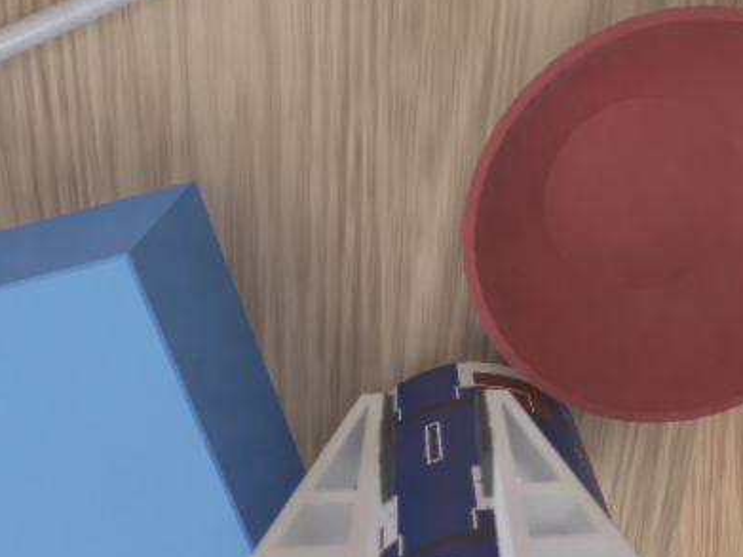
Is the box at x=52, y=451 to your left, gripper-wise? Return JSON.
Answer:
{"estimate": true}
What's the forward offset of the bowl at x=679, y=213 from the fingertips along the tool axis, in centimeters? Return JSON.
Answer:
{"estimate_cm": 10.7}
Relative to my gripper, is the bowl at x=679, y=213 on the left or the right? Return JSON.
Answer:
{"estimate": "right"}
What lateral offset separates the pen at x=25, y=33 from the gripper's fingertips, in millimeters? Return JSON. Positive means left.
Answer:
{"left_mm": 101}
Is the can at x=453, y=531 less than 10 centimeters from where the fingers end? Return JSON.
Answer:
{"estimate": true}
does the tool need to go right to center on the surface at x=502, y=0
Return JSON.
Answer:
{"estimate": true}
